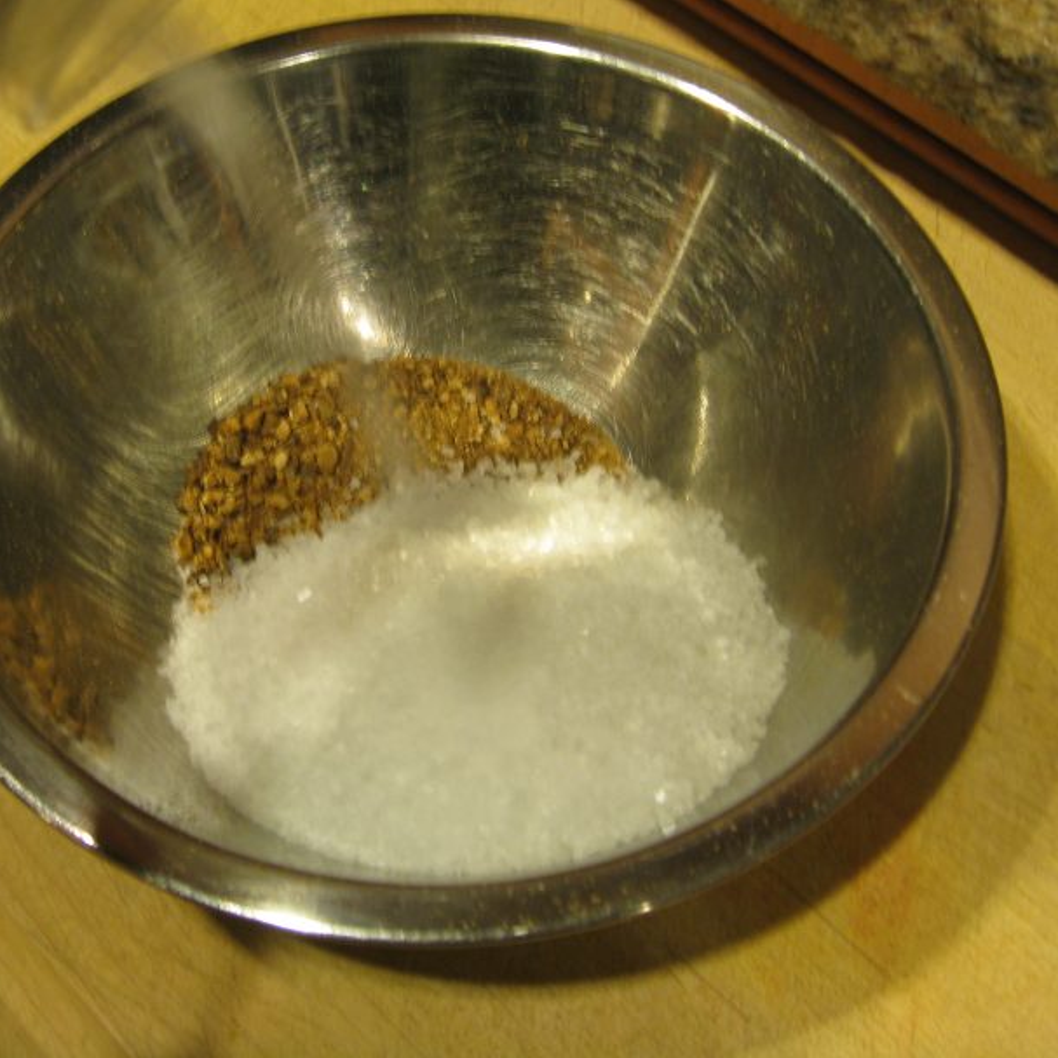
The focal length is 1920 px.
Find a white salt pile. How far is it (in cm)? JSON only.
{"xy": [481, 675], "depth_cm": 29.2}
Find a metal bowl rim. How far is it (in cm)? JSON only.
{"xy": [459, 898], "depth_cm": 22.9}
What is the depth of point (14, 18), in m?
0.211
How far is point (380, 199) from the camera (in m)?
0.327
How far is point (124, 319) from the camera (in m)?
0.310
